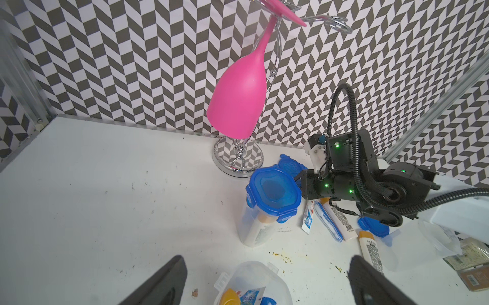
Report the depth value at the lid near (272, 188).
approx. 27.0 cm
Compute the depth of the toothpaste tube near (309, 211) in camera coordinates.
approx. 44.6 cm
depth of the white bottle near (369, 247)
approx. 40.4 cm
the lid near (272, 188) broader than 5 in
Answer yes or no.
no
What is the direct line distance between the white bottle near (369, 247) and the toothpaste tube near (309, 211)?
approx. 15.0 cm
